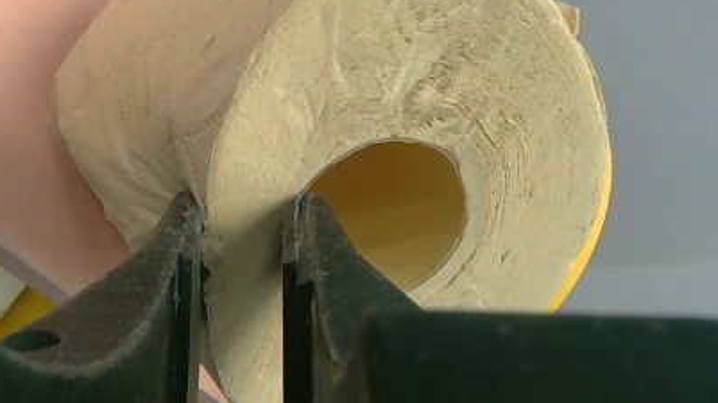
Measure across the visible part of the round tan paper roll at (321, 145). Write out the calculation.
Physical size ≈ 12.6 cm
Edge pixels: (126, 236), (573, 29)
Size in the image = √((573 − 126)² + (236 − 29)²) = 493 px
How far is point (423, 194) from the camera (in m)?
0.162
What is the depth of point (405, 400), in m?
0.031
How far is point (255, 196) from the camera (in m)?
0.132
